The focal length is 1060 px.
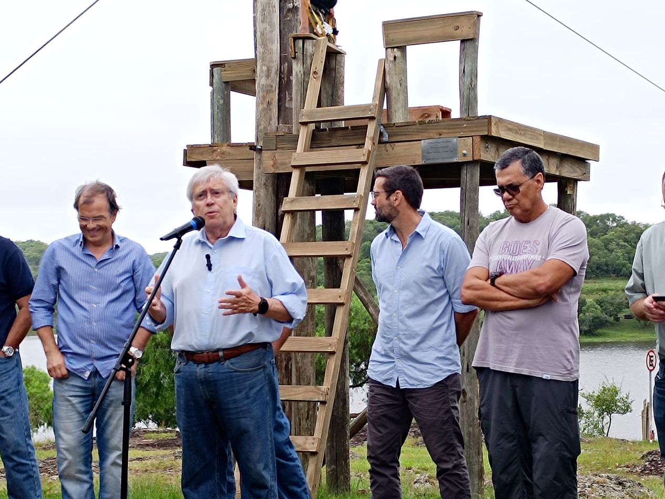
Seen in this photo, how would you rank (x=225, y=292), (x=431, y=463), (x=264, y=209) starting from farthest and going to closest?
(x=431, y=463) → (x=264, y=209) → (x=225, y=292)

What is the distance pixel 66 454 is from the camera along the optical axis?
6350 millimetres

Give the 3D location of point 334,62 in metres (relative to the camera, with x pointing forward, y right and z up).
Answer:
(8.89, 0.01, 1.56)

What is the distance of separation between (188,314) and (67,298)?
1.53 metres

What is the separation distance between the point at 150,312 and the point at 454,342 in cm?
171

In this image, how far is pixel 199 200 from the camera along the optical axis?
524 centimetres

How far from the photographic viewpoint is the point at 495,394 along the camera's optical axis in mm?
5337

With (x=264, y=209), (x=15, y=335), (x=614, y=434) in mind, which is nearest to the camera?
(x=15, y=335)

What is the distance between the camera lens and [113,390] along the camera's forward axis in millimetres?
6430

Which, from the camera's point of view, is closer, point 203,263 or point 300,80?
point 203,263

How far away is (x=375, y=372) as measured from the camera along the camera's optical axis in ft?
19.5

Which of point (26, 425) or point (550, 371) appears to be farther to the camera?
point (26, 425)

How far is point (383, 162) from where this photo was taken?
27.5 feet

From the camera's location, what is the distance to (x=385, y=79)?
8521 mm

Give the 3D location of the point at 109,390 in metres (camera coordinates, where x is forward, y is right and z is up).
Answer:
(6.32, -1.33, -0.84)

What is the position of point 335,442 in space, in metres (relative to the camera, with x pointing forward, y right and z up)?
(8.96, 0.03, -1.64)

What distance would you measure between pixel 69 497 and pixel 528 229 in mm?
3216

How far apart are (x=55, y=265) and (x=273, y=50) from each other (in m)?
3.21

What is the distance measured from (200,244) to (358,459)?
12.9 m

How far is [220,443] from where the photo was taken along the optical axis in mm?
5353

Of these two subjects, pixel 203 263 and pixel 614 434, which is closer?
pixel 203 263

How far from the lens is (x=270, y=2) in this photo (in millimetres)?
8893

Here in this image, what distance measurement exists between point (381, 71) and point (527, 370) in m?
3.87
